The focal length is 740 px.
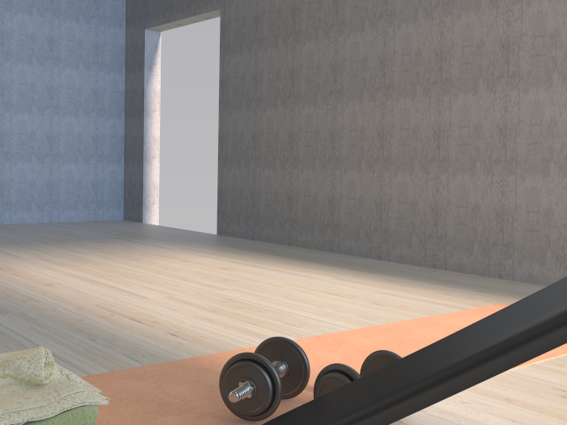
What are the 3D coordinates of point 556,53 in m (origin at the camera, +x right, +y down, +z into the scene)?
(1.52, -0.89, 4.07)

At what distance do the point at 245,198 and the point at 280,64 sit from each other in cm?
121

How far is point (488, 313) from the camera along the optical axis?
3.34 metres

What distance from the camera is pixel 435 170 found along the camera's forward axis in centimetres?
477

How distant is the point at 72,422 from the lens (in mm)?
1515

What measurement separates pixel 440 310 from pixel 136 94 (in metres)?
5.38

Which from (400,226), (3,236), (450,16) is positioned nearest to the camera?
(450,16)

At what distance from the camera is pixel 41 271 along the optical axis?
14.3 feet

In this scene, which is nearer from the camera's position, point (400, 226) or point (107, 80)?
point (400, 226)

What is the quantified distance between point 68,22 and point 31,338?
5.72 meters

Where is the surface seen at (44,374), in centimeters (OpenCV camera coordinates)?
(-55, 37, 170)

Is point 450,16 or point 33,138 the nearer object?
point 450,16

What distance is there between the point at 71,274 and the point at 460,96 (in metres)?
2.59

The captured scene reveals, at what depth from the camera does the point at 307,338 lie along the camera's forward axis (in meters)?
2.82

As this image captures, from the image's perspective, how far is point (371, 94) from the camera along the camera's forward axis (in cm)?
520

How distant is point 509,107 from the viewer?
14.2 feet

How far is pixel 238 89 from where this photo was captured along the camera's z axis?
21.2 feet

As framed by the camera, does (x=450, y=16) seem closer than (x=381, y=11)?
Yes

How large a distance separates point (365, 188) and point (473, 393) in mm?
3182

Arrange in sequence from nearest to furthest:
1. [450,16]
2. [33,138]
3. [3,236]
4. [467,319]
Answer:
1. [467,319]
2. [450,16]
3. [3,236]
4. [33,138]

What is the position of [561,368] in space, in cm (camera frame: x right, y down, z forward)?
(92, 52, 245)

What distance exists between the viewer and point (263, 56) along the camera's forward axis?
618cm

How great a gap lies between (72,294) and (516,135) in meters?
2.62
